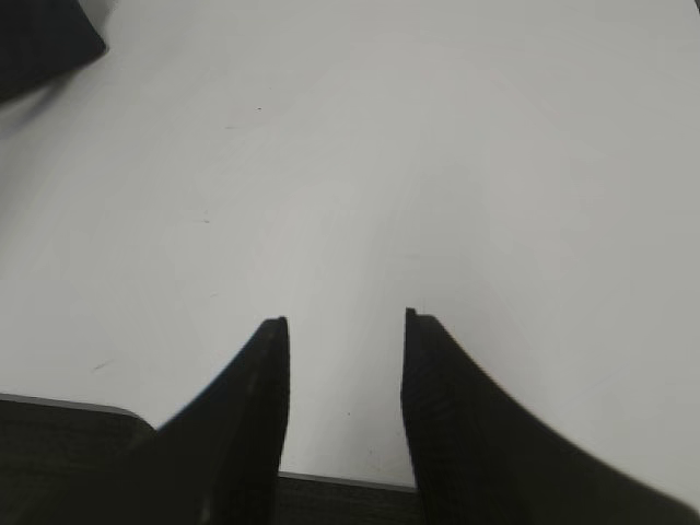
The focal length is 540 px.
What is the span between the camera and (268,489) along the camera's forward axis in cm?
9.8

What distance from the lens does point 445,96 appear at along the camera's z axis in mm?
487

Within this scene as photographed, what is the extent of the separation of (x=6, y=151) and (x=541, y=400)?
0.457 m

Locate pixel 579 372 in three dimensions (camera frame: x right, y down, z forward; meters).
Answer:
(0.145, 0.084, 0.347)

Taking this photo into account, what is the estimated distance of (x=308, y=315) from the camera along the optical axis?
0.369 m

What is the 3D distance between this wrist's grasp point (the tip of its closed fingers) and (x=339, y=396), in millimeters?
230

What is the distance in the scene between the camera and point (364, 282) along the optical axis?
38.3cm

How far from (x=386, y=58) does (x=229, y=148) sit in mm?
179

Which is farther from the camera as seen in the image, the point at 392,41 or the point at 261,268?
the point at 392,41

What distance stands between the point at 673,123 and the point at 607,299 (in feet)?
0.647

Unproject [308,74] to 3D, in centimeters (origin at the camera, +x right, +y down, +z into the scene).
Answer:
(-4.1, -15.7, 50.5)

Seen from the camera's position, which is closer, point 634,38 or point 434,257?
point 434,257

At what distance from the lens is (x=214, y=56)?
52.0 cm

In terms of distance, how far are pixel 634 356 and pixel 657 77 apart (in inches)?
11.35

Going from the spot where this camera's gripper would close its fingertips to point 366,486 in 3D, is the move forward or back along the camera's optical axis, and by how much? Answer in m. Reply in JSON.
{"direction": "forward", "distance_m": 0.189}

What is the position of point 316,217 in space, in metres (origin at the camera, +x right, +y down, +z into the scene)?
(-0.028, -0.019, 0.415)

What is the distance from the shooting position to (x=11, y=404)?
1.099 feet

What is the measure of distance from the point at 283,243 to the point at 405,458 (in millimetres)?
173

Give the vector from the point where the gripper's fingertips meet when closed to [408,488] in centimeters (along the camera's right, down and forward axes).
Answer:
(3.3, 11.6, 18.8)

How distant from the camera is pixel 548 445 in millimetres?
72

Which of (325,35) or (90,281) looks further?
(325,35)

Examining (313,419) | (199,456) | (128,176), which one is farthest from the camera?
(128,176)

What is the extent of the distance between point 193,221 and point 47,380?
0.470 ft

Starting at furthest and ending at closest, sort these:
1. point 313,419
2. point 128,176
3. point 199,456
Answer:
point 128,176 → point 313,419 → point 199,456

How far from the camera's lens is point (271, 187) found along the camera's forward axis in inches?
16.95

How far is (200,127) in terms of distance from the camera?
467 millimetres

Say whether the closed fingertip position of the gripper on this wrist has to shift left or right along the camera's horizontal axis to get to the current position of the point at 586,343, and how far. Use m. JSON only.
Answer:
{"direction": "right", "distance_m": 0.156}
